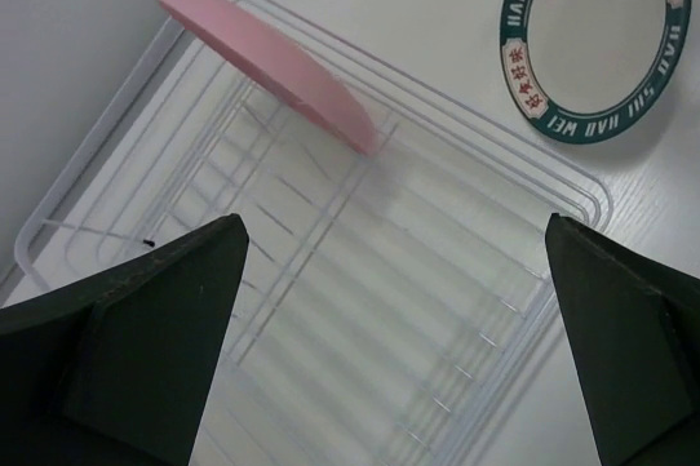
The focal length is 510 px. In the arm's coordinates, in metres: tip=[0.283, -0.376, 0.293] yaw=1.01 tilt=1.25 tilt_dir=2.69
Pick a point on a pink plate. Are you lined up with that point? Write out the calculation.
Pink plate: at (240, 38)
Spot straight below the gripper: (521, 306)
Error right in the image ≈ -0.127 m
Error up in the image ≈ 0.144 m
Image right, in the arm's axes = (cos(yaw), sin(yaw)) = (cos(1.01), sin(1.01)) = (0.532, 0.847)
Image up, in the arm's axes = (-sin(yaw), cos(yaw)) = (-0.847, 0.532)
Move = error right * image right + error up * image up = -0.127 * (0.532, 0.847) + 0.144 * (-0.847, 0.532) = (-0.190, -0.031) m
Target = tip + move = (0.283, -0.376) + (-0.190, -0.031) = (0.093, -0.407) m
Length of the move = sqrt((-0.190)^2 + (-0.031)^2) = 0.193 m
Lined up (within 0.02 m)? 0.193 >= 0.02, so no
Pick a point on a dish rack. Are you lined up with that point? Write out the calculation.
Dish rack: at (395, 300)
Spot straight below the gripper: (521, 306)
Error right in the image ≈ -0.104 m
Error up in the image ≈ 0.009 m
Image right, in the arm's axes = (cos(yaw), sin(yaw)) = (cos(1.01), sin(1.01)) = (0.532, 0.847)
Image up, in the arm's axes = (-sin(yaw), cos(yaw)) = (-0.847, 0.532)
Move = error right * image right + error up * image up = -0.104 * (0.532, 0.847) + 0.009 * (-0.847, 0.532) = (-0.063, -0.083) m
Target = tip + move = (0.283, -0.376) + (-0.063, -0.083) = (0.220, -0.459) m
Length of the move = sqrt((-0.063)^2 + (-0.083)^2) = 0.104 m
Lined up (within 0.02 m)? 0.104 >= 0.02, so no
